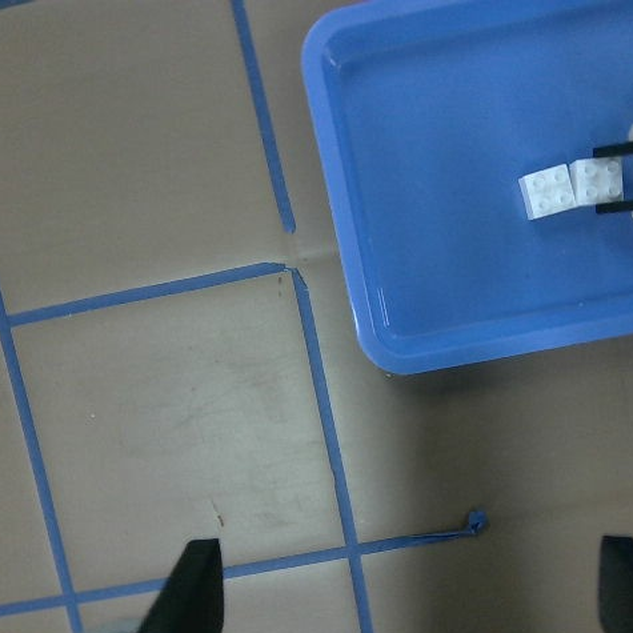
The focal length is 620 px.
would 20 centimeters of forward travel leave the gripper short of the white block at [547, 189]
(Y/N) Y.
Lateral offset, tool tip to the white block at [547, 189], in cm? 11.7 centimeters right.
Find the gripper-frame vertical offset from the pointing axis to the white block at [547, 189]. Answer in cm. 12.0 centimeters up.
